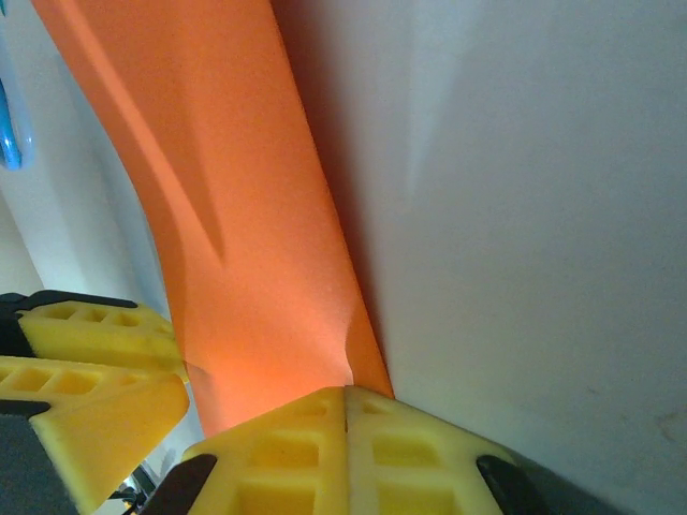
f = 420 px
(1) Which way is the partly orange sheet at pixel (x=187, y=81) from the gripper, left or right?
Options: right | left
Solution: left
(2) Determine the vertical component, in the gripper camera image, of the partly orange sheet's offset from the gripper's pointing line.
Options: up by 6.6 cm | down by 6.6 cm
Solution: up by 6.6 cm
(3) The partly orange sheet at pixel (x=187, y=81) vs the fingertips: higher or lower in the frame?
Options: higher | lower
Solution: higher
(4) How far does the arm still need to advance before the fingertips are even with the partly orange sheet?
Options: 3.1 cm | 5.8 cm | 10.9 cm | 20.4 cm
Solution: 3.1 cm
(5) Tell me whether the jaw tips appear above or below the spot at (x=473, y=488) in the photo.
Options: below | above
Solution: above
